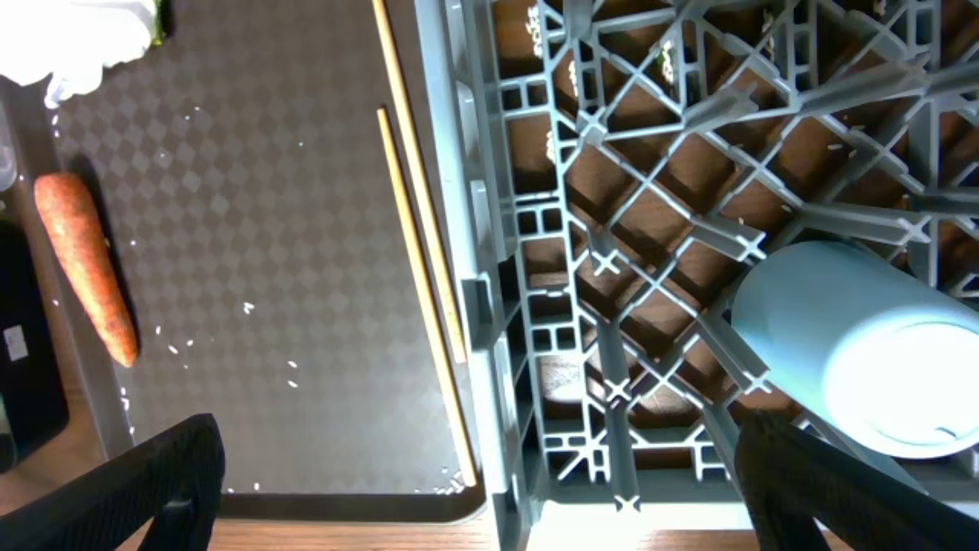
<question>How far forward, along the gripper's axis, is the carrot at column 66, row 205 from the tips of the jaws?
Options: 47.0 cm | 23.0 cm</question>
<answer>23.0 cm</answer>
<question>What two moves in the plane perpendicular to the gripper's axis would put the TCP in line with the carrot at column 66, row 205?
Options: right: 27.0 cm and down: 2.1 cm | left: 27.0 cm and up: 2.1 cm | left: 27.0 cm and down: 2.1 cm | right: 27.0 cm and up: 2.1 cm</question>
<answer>left: 27.0 cm and down: 2.1 cm</answer>
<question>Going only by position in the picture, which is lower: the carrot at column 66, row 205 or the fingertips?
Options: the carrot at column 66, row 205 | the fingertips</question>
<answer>the fingertips</answer>
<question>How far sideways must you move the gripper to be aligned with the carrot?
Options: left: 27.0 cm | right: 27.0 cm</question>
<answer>left: 27.0 cm</answer>
